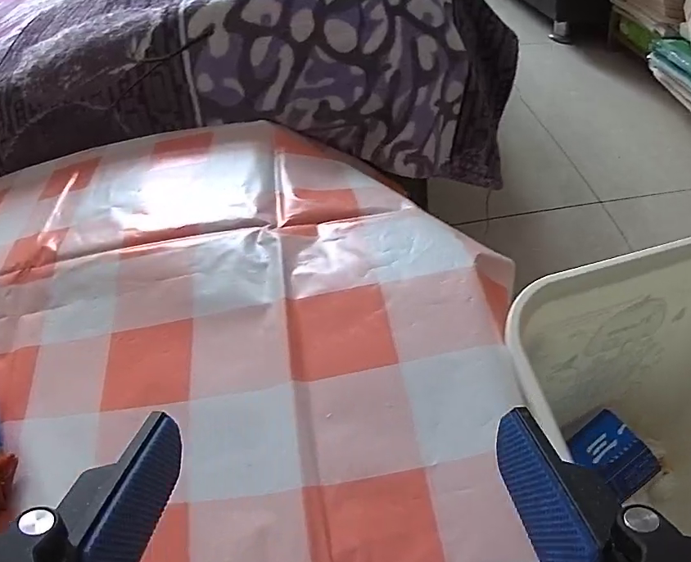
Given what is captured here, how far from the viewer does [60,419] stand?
252 mm

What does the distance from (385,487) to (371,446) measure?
0.022 m

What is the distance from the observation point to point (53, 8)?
0.591 m

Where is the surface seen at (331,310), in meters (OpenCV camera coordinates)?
(-0.008, 0.016, 0.281)

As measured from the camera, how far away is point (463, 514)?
0.651ft

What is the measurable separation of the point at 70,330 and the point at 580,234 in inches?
24.85

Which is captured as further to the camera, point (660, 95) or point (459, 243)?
point (660, 95)

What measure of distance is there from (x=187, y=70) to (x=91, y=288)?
0.844 ft

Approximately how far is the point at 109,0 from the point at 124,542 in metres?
0.680

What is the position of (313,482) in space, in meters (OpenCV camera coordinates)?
(-0.014, 0.092, 0.218)

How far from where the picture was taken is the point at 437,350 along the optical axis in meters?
0.255

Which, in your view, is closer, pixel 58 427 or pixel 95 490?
pixel 95 490

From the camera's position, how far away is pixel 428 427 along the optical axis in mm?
229

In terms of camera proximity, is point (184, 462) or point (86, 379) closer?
point (184, 462)

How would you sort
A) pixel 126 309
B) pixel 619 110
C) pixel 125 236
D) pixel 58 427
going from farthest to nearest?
pixel 619 110, pixel 125 236, pixel 126 309, pixel 58 427

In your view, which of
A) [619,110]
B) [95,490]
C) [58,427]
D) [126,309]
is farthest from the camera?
[619,110]

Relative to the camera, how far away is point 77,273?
1.056ft

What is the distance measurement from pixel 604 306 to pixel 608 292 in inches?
0.58

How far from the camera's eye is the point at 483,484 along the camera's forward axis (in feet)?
0.676

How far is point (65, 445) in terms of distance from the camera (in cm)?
24.1

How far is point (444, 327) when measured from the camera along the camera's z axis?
26.4cm

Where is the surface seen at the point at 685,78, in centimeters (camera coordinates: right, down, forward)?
(62.6, -37.5, 71.9)

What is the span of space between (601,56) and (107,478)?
1.282 meters
